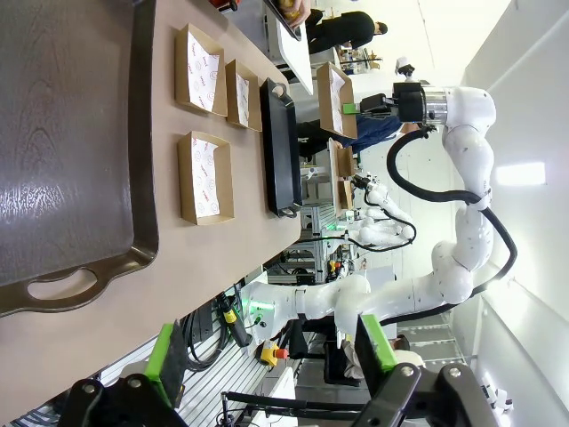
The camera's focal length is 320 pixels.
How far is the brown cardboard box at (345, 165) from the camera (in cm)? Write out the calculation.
Physical span ≈ 24.8 cm
Opposite edges: (343, 148), (347, 176)
Apparent span = sqrt((347 - 343)^2 + (176 - 148)^2) = 28 px
Distance from the camera = focal length * physical span / apparent span = 320 * 24.8 / 28 = 283.4 cm
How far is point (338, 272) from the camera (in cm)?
274.9
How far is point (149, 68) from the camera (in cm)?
36.6
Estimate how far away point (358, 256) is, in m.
3.085
